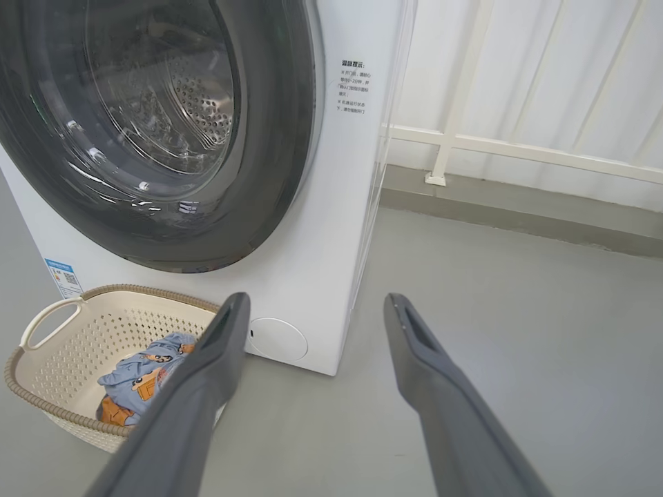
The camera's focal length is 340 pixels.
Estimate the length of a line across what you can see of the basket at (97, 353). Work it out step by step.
True span ≈ 22.7 cm
Edges: (50, 418), (146, 287)
Apparent span = √((146 - 50)² + (418 - 287)²) = 162 px
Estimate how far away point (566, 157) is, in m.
1.00
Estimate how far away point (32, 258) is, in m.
0.83
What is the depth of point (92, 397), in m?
0.54
